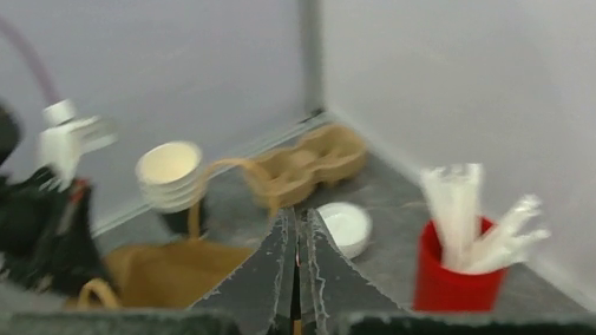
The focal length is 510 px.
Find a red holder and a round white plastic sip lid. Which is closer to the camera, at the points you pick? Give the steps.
Red holder: pixel (451, 290), depth ≈ 60.5 cm
Round white plastic sip lid: pixel (346, 218), depth ≈ 79.5 cm
Comparison: 60.5 < 79.5
Answer: red holder
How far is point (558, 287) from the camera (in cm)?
73.5
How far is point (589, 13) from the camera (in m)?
0.57
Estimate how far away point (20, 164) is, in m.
0.81
